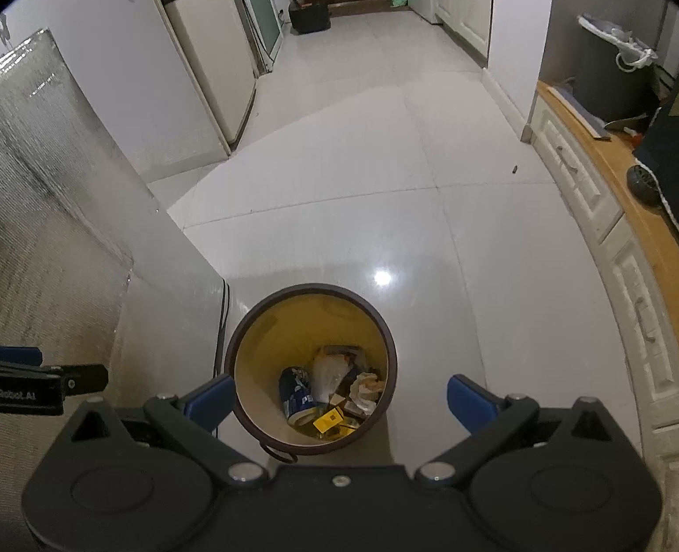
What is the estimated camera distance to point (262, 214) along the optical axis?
93.7cm

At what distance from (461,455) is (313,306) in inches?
18.57

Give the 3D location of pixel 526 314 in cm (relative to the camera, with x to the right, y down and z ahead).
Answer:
(43.2, 8.4, 67.0)

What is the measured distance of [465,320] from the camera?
0.69 m

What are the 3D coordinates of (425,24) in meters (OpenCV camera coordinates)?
(0.547, -1.663, 1.639)

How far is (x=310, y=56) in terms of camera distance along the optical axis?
59.66 inches

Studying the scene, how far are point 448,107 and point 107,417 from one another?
132.6 centimetres

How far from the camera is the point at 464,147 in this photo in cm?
96.3

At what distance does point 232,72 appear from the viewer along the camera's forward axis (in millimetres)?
1073

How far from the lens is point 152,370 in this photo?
0.46 m

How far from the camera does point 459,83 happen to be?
3.895ft

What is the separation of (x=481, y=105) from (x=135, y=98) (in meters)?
1.26

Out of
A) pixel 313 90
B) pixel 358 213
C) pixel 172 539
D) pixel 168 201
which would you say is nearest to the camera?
pixel 172 539

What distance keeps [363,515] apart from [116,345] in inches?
18.50

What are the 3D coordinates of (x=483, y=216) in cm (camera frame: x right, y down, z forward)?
(38.7, -16.5, 81.9)

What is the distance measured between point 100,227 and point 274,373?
15.51 inches

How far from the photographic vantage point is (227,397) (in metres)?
0.12

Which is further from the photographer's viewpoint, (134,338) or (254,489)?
(134,338)

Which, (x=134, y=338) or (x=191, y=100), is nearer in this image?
(x=134, y=338)

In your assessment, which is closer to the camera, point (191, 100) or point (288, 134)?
point (191, 100)

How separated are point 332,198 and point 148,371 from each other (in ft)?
2.19

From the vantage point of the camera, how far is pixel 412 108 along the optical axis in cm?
110.8

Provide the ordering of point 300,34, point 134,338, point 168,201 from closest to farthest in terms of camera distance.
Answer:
point 134,338 → point 168,201 → point 300,34
